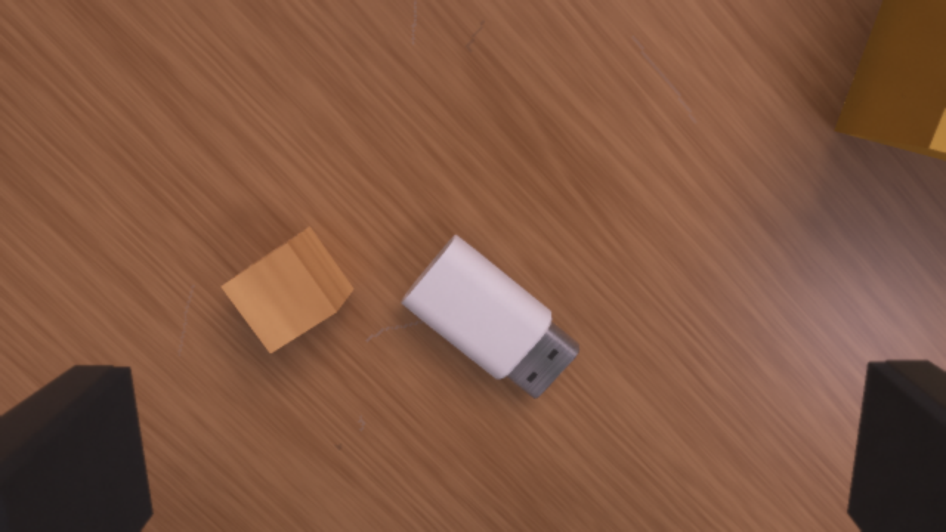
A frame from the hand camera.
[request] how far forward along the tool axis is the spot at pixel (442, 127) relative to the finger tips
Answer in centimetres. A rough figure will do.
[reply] About 7 cm, forward only.
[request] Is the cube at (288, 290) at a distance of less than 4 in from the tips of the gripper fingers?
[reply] Yes
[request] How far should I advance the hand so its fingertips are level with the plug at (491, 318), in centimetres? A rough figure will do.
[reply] 6 cm or so.
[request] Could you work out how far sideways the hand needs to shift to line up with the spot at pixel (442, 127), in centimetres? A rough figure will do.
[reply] It's 1 cm to the left.
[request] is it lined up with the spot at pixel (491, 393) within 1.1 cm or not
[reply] No
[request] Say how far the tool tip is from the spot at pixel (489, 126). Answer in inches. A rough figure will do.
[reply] About 3 in straight-line.
